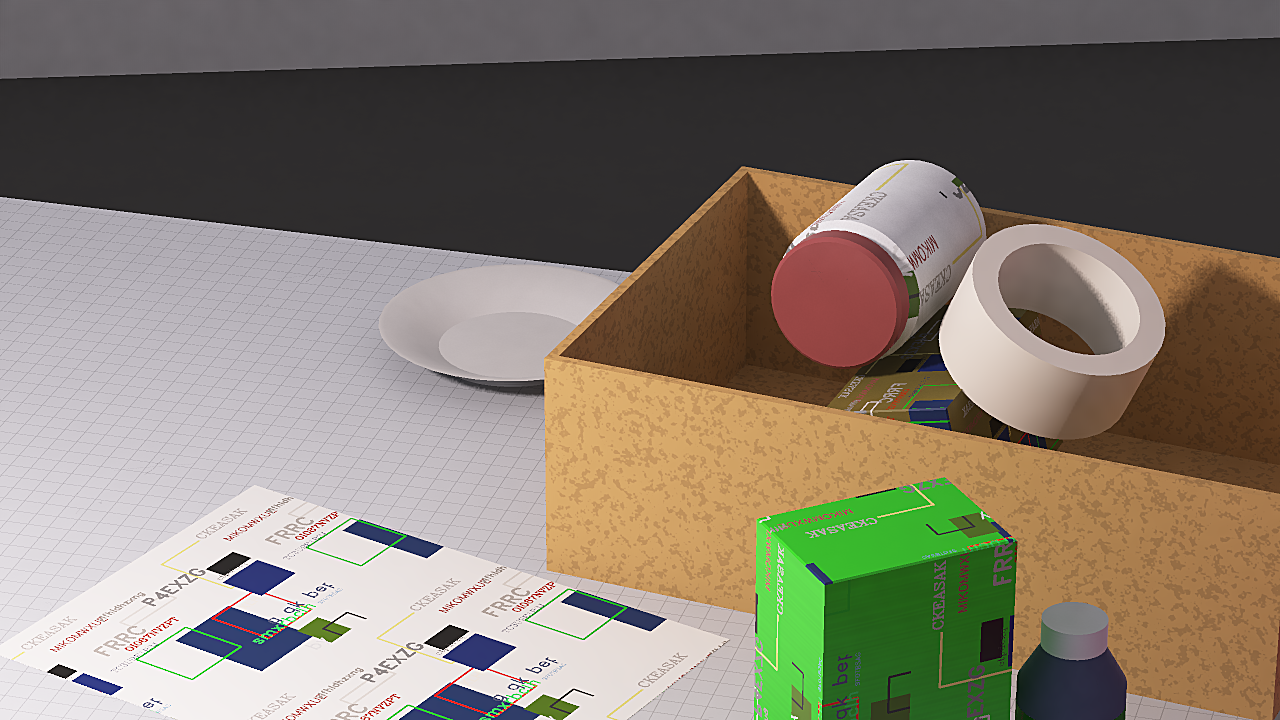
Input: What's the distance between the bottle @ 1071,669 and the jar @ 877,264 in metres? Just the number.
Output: 0.31
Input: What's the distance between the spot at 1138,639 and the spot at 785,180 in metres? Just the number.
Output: 0.39
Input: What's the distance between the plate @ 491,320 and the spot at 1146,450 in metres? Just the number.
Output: 0.39
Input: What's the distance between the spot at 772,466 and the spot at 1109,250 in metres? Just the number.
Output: 0.22
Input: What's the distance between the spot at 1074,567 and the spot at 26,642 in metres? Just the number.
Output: 0.52
